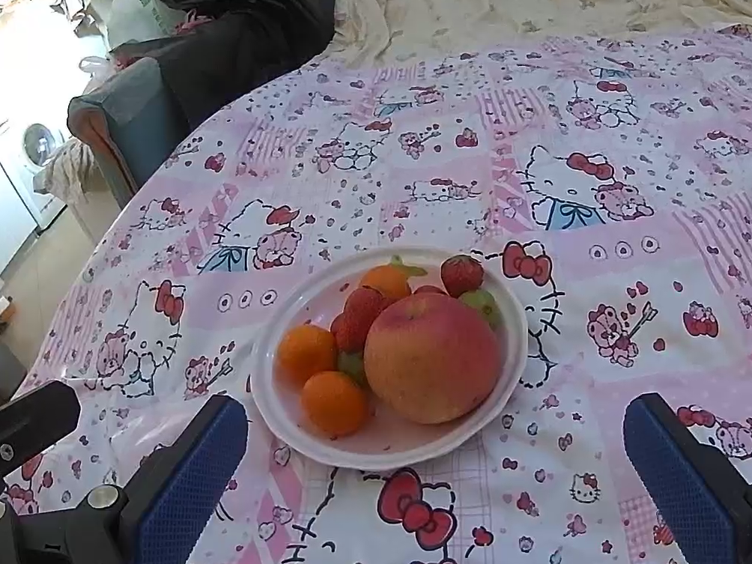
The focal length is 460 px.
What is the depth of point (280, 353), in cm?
31.1
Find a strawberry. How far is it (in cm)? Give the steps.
Position in the image: (363, 305)
Edges: (339, 349), (373, 289)
Span in pixels = sqrt((373 - 339)^2 + (349 - 289)^2) = 69 px
Physical span: about 4.8 cm
Distance from the camera = focal length * physical span / span in pixels = 460 * 4.8 / 69 = 32.0 cm
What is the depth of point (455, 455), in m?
0.260
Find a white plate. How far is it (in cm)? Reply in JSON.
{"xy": [388, 443], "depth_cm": 27.6}
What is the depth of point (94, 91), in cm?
48.1
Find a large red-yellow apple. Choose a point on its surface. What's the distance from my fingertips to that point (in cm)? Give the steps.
Where the fingertips would meet: at (437, 394), depth: about 12.9 cm
Large red-yellow apple: at (434, 356), depth: about 25.4 cm
Forward = object depth - fingertip depth = 25.4 - 12.9 = 12.5 cm
Right of the fingertips: about -0.1 cm
Down from the fingertips: about 1.3 cm
Total distance = sqrt(forward^2 + right^2 + down^2) = sqrt(12.5^2 + (-0.1)^2 + 1.3^2) = 12.6 cm
